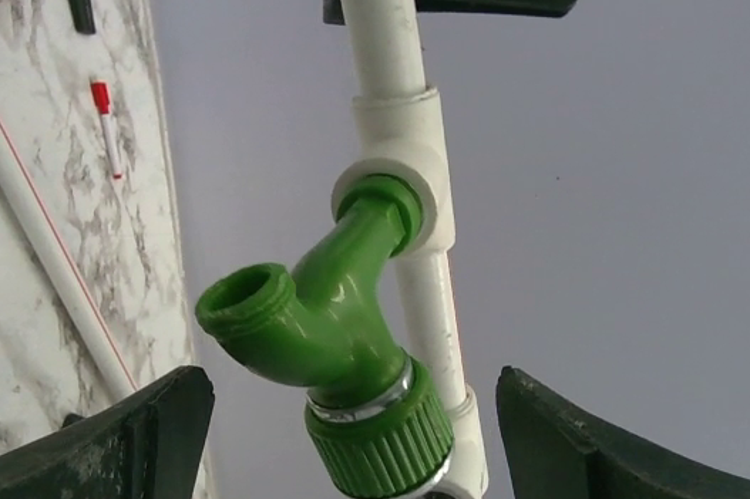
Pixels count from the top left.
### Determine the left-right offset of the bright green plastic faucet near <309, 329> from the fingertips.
0.3 inches left.

